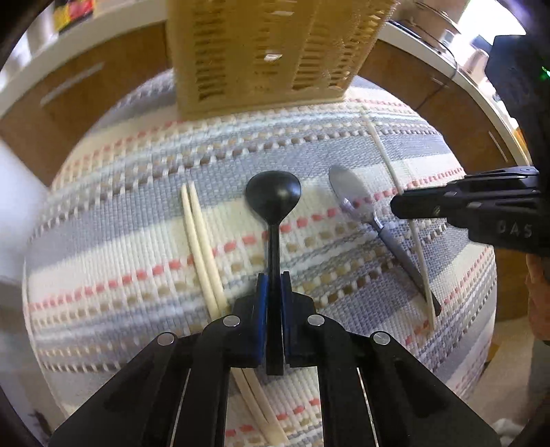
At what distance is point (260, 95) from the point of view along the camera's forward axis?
0.533 feet

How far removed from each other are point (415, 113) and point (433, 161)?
10.2 centimetres

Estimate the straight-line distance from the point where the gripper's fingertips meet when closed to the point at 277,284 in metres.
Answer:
0.012

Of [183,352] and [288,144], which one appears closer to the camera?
[183,352]

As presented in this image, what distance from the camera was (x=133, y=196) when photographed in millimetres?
131

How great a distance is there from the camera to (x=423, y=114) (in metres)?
0.586

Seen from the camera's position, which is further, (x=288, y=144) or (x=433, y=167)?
(x=433, y=167)

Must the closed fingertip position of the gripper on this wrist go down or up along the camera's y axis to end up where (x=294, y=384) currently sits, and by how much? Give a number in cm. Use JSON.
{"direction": "down", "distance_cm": 6.7}

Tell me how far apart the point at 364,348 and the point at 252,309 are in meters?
0.048

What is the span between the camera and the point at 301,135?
174mm

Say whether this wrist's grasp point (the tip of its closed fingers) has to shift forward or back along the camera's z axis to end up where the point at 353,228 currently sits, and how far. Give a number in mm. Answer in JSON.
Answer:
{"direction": "forward", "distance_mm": 22}

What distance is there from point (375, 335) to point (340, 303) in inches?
2.77

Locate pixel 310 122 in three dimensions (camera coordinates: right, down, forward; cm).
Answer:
(3.3, -10.1, 18.2)

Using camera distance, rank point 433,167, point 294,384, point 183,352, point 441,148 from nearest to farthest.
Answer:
point 183,352, point 294,384, point 433,167, point 441,148

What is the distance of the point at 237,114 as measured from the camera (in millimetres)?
171

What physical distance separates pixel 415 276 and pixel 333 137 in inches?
5.72

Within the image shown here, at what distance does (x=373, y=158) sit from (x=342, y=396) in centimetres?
19.6

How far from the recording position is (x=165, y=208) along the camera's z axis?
0.436 ft

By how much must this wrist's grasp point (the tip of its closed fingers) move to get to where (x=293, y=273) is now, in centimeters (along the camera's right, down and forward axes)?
(1.2, -0.6, 0.4)

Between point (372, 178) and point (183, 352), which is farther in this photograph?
point (372, 178)

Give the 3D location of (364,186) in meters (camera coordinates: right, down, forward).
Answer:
(0.076, -0.036, 0.168)

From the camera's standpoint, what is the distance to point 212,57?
0.110 meters

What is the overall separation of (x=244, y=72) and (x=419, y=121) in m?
0.269

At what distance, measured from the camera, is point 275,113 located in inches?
7.03

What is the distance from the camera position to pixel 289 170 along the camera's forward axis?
15.9cm

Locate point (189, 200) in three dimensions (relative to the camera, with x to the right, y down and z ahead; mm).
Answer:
(-59, -19, 136)

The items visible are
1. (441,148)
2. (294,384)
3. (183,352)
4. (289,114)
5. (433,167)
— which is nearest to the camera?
(183,352)
